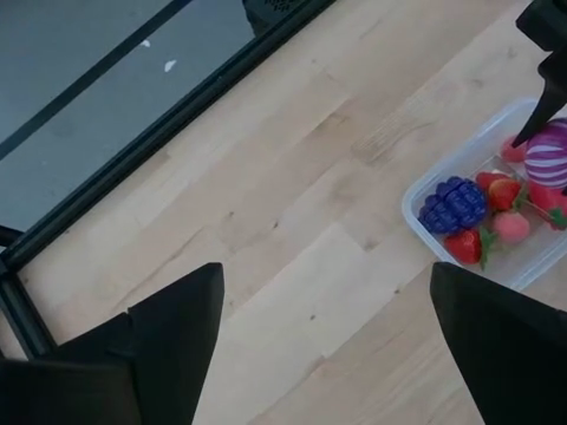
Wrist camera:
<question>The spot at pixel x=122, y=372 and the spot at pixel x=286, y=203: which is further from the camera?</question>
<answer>spot at pixel x=286, y=203</answer>
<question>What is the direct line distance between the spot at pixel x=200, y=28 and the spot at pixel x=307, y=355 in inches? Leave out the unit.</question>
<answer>61.6</answer>
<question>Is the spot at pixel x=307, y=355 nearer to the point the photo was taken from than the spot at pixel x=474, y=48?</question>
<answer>Yep.</answer>
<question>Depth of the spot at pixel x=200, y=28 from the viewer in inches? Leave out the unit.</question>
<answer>62.6</answer>
